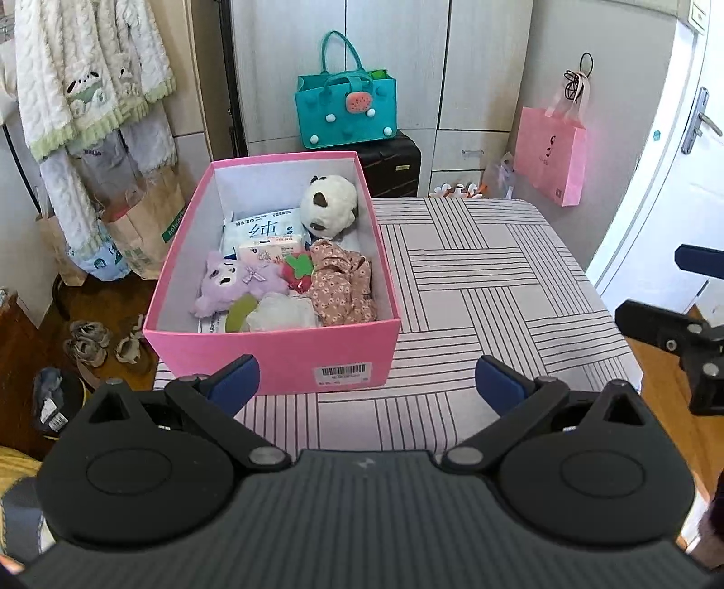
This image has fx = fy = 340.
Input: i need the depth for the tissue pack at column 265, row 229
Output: roughly 44.8 cm
